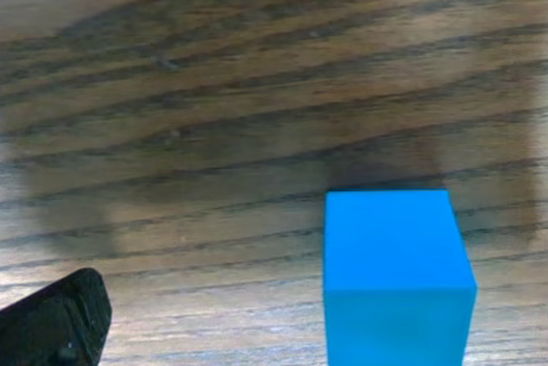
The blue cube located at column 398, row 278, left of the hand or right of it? right
